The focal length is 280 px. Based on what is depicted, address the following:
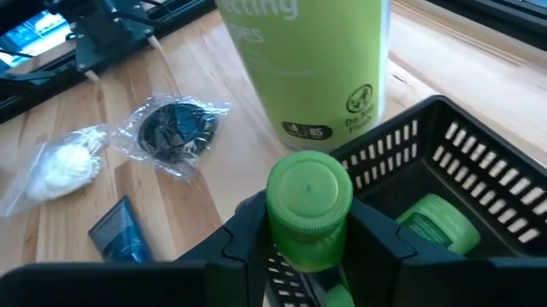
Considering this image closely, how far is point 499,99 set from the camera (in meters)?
0.23

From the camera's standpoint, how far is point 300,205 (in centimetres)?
7.5

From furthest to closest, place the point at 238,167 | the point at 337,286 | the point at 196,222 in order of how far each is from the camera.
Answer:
the point at 238,167 → the point at 196,222 → the point at 337,286

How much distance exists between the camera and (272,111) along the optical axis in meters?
0.22

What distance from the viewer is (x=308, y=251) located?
0.266ft

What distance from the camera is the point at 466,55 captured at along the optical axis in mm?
262

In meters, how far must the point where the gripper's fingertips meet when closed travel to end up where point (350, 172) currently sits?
0.09

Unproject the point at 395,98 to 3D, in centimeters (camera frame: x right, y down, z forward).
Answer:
(10.8, -5.1, 25.6)

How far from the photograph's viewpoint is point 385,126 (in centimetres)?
17.6

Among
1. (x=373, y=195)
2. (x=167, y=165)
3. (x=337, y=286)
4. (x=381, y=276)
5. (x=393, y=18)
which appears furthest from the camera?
(x=393, y=18)

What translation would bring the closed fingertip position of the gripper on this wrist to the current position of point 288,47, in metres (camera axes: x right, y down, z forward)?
(-0.006, -0.077, 0.041)

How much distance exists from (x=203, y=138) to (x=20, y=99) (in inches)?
13.30

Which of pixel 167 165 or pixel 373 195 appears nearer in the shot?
pixel 373 195

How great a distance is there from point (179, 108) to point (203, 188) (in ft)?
0.37

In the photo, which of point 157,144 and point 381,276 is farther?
point 157,144

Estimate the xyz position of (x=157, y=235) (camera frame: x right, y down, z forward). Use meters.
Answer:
(-0.105, 0.071, 0.239)

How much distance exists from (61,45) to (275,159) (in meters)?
0.54

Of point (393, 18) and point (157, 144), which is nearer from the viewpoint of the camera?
point (157, 144)

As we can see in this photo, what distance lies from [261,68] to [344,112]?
65 millimetres

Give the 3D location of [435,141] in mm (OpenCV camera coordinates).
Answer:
(110, -8, 194)

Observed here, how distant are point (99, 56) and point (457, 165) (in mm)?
471

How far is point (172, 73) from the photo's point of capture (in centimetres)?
37.3

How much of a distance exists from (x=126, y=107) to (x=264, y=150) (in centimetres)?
21.6

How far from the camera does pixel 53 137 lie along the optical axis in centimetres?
36.1

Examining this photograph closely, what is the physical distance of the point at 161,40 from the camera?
433 mm

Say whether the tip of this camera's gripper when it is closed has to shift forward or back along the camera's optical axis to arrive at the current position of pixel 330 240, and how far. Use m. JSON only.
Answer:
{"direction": "back", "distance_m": 0.030}

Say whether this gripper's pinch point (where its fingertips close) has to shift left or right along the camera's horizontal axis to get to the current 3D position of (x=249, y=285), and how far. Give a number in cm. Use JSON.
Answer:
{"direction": "left", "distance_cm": 1.7}
